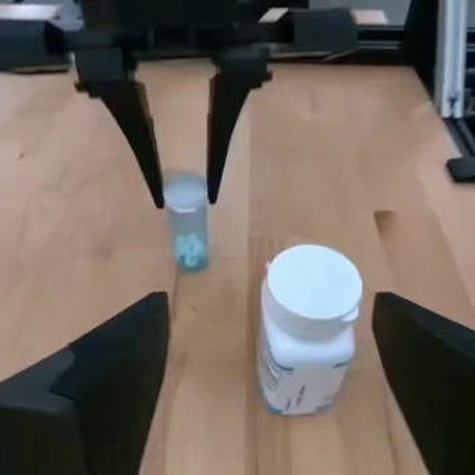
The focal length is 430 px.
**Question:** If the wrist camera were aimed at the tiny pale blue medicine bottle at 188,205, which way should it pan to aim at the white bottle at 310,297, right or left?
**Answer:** right

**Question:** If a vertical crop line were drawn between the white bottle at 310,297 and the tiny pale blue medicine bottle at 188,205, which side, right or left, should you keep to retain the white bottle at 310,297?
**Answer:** right

